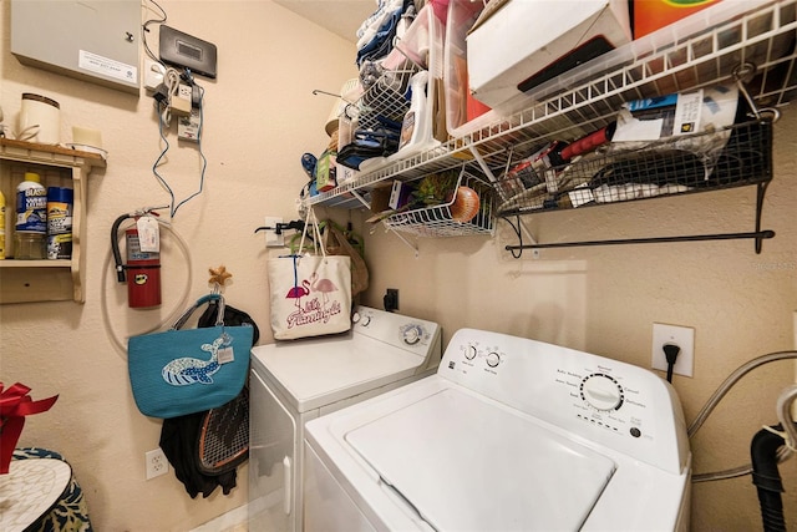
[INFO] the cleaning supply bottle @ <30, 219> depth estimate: 1.13 meters.
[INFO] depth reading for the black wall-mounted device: 1.43 meters.
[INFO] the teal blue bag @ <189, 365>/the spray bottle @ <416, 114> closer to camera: The spray bottle.
